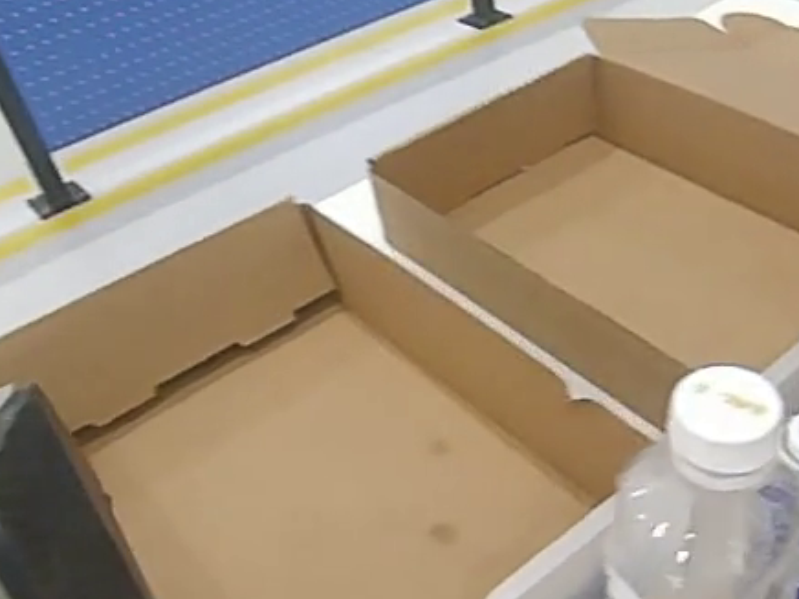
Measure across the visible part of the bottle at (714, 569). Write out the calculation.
Actual size ≈ 6.1 cm
Edges: (604, 540), (797, 591)
Apparent size = √((797 - 604)² + (591 - 540)²) = 200 px
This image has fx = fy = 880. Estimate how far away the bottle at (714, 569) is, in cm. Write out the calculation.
Depth = focal length · actual size / apparent size = 880 · 6.1 / 200 = 26.8 cm
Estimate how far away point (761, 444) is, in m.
0.230
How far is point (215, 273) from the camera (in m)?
0.517
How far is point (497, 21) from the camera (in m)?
2.830
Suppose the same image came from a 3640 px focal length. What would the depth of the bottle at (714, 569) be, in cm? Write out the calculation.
Depth = focal length · actual size / apparent size = 3640 · 6.1 / 200 = 111.0 cm
